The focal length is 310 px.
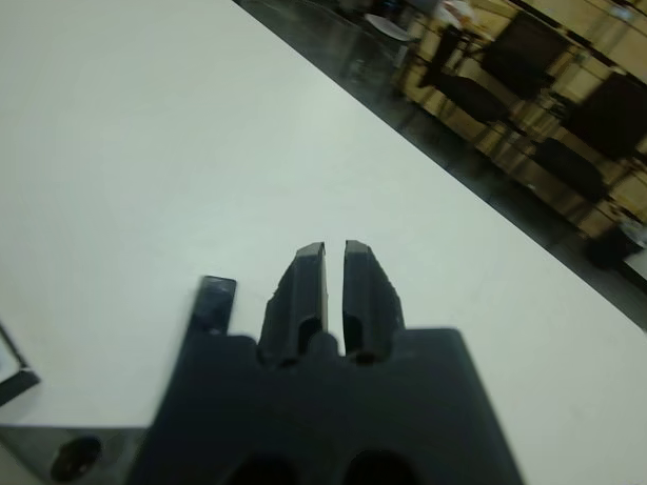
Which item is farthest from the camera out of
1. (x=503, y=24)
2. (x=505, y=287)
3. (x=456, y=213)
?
(x=503, y=24)

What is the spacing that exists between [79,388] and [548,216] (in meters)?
2.799

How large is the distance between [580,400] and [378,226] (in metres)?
0.278

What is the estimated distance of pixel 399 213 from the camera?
405mm

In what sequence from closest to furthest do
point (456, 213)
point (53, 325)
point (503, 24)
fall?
point (53, 325) < point (456, 213) < point (503, 24)

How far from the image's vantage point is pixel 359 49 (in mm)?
3269

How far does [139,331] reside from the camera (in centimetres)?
21.6

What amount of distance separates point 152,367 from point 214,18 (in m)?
0.632

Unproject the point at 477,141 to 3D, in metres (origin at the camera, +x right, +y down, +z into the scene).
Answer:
(1.234, -0.807, 2.513)

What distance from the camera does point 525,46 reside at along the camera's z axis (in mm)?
2124

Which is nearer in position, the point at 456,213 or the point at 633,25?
the point at 456,213

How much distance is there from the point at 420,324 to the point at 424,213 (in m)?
0.178

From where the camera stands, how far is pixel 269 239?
0.307m

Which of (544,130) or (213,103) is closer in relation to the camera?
(213,103)

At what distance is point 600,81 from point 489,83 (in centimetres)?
67.2

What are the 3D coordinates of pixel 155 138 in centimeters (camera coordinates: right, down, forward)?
(-17.8, -11.0, 34.4)

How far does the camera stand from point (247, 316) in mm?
248

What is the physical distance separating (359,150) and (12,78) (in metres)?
0.407

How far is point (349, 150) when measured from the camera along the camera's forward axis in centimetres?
46.2

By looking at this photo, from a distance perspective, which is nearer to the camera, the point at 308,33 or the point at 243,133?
the point at 243,133

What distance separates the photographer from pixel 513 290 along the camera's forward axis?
14.85 inches

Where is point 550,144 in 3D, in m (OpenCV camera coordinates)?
(1.432, -0.618, 1.957)

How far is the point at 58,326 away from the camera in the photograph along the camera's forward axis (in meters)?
0.202
